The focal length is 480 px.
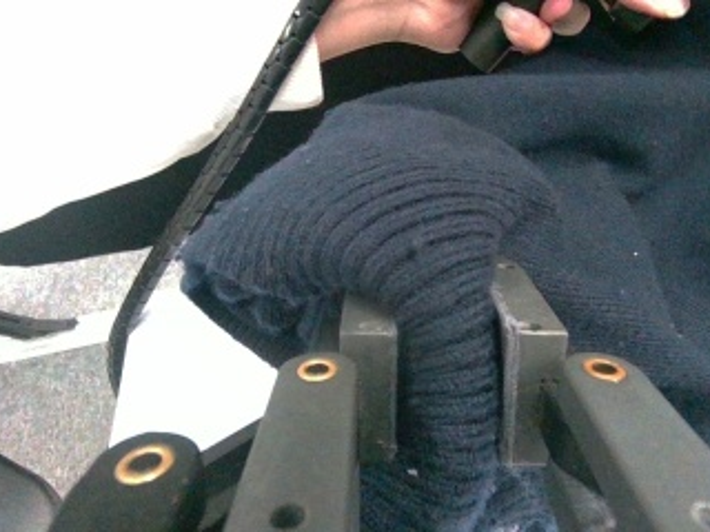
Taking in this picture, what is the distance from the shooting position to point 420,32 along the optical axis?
0.227 metres

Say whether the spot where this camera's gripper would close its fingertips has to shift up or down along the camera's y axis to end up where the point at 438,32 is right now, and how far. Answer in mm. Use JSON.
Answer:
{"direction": "up", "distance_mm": 121}

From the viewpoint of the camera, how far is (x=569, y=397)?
0.066 m

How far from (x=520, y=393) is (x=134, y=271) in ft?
4.264

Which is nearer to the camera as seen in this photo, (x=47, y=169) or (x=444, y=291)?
(x=444, y=291)

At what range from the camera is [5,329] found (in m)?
1.078

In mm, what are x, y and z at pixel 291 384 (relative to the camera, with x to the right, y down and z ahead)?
(-9, 17, 68)

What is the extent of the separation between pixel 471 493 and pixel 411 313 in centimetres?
3.2

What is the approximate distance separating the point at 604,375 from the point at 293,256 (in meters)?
0.056

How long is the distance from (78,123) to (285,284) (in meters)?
0.176

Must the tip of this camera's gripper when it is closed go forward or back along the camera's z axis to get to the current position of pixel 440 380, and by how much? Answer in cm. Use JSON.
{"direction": "back", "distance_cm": 3.2}

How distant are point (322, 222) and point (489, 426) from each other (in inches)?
1.81

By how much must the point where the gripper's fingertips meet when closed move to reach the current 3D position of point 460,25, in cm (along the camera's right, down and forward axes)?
(3.5, -12.5, 11.7)

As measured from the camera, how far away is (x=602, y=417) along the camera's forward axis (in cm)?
5.9

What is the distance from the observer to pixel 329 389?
6.7 centimetres

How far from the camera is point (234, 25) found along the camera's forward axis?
212 mm

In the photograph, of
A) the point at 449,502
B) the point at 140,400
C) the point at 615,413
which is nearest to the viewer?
the point at 615,413

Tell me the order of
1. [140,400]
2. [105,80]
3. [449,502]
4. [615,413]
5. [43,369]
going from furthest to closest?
[43,369] > [140,400] > [105,80] > [449,502] > [615,413]

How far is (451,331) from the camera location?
8.1cm

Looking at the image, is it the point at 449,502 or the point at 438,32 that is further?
the point at 438,32

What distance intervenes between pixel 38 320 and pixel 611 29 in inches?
49.19

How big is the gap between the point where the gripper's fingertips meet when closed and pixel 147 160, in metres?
0.182

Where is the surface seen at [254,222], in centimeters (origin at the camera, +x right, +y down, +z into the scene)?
(-1.9, -0.8, 9.5)

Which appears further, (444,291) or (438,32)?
(438,32)

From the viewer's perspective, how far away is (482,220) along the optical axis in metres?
0.091

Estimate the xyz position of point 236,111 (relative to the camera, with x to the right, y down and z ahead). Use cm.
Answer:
(-5.5, -7.2, 22.9)

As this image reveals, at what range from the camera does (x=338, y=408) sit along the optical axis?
0.207ft
